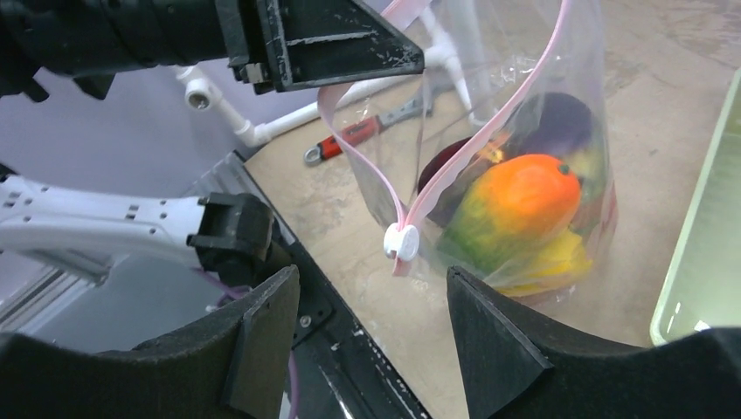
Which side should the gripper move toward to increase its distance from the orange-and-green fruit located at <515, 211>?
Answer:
left
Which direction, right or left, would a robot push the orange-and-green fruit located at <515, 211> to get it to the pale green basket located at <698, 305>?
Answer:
right
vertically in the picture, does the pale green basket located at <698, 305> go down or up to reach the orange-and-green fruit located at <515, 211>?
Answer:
up
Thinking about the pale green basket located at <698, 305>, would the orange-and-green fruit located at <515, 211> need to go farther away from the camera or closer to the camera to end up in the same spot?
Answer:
farther
